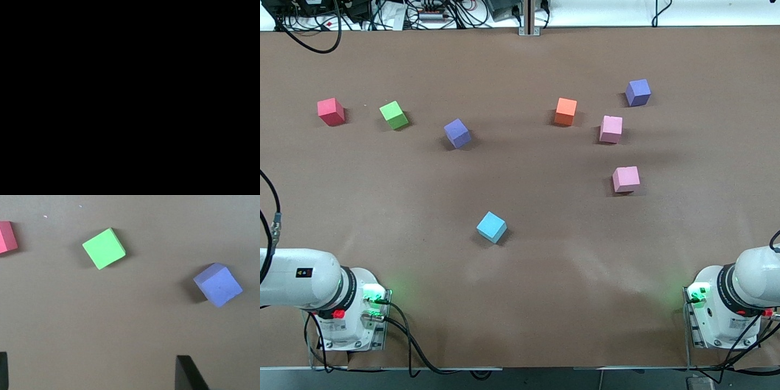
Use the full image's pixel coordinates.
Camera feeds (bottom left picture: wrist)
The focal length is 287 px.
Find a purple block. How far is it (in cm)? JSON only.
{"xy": [217, 285], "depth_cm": 53.9}
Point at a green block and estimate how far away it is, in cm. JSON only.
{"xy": [104, 249], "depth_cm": 54.4}
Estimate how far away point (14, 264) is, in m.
0.616
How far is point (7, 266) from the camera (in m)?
0.617
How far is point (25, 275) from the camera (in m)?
0.618
